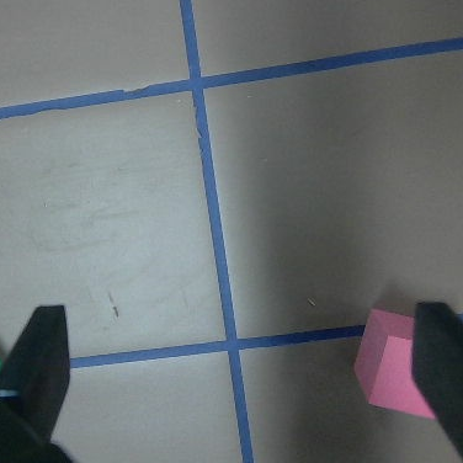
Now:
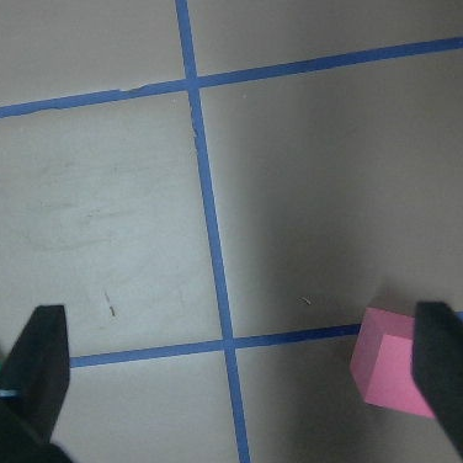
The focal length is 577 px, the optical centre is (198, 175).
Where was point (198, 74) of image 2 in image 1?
[203, 74]
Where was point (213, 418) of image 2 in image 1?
[217, 418]
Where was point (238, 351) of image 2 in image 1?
[241, 352]
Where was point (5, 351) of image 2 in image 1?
[7, 351]
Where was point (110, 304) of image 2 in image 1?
[113, 305]
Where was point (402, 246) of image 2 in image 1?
[406, 248]
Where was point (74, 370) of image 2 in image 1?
[76, 370]
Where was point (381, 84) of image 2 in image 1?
[386, 84]
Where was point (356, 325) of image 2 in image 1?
[360, 327]
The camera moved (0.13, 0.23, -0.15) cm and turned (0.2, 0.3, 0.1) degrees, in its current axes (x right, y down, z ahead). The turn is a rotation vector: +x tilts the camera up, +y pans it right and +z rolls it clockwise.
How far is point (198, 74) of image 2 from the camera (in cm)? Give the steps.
Same point in image 1: (203, 74)
Lens distortion: small
Corrected for the turn = (203, 74) rotated by (-0.2, -0.3, -0.1) degrees = (200, 76)
Parallax in x = 200 - 198 = 2 px, too small to triangulate
Depth by eye: about 49.5 cm
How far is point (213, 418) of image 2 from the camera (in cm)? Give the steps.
Same point in image 1: (217, 418)
Lens distortion: small
Corrected for the turn = (217, 418) rotated by (-0.2, -0.3, -0.1) degrees = (214, 420)
Parallax in y = 420 - 418 = 2 px, too small to triangulate
Depth by eye: about 53.3 cm
